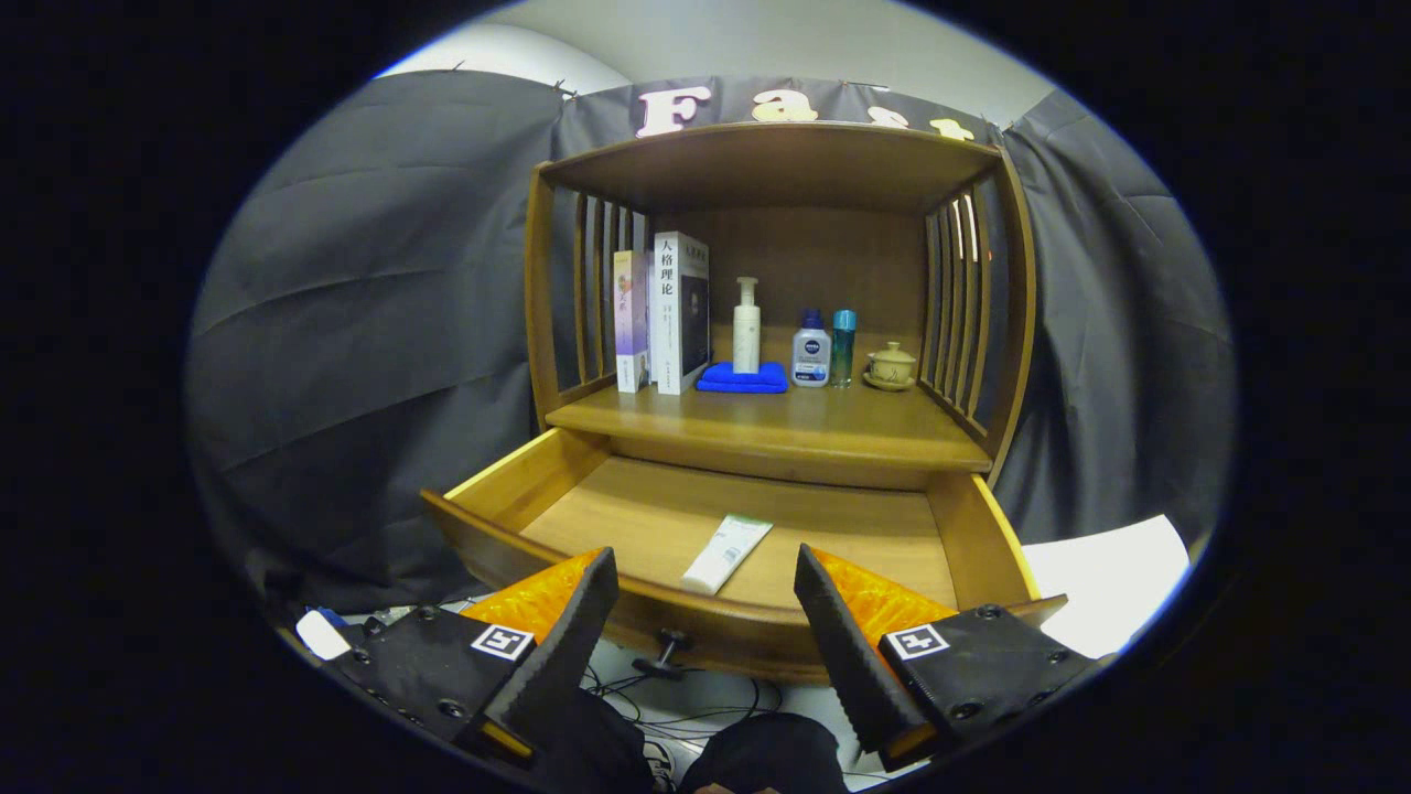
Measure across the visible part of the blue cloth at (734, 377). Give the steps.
Actual span ≈ 12.7 cm
Endpoints: (700, 377), (785, 377)
Apparent span = 785 - 700 = 85 px
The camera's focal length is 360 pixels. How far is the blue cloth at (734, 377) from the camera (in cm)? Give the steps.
Distance from the camera = focal length × actual span / apparent span = 360 × 12.7 / 85 = 53.8 cm
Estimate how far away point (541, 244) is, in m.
0.37
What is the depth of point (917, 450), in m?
0.33
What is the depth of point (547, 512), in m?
0.40
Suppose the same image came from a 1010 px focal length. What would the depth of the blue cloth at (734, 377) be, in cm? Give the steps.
Distance from the camera = focal length × actual span / apparent span = 1010 × 12.7 / 85 = 150.9 cm
